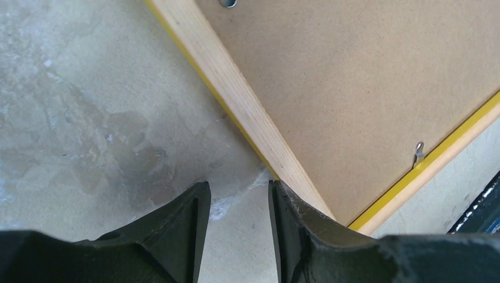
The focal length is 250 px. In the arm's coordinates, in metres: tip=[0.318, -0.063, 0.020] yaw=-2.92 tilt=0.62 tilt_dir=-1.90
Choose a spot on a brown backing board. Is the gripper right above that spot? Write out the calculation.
Brown backing board: pixel (370, 73)
Spot straight below the gripper: (235, 179)
Gap right in the picture ≈ 0.090 m
Gap up in the picture ≈ 0.063 m
Picture right, in the arm's axes = (cos(yaw), sin(yaw)) = (cos(-2.92), sin(-2.92)) = (-0.976, -0.220)
Picture up, in the arm's axes = (-sin(yaw), cos(yaw)) = (0.220, -0.976)
Move = gap right × picture right + gap up × picture up = 0.090 × (-0.976, -0.220) + 0.063 × (0.220, -0.976) = (-0.074, -0.081) m
Target = tip + move = (0.318, -0.063) + (-0.074, -0.081) = (0.244, -0.144) m
Distance to move = √((-0.074)² + (-0.081)²) = 0.110 m
Lined up (within 0.02 m)? 0.110 ≥ 0.02, so no
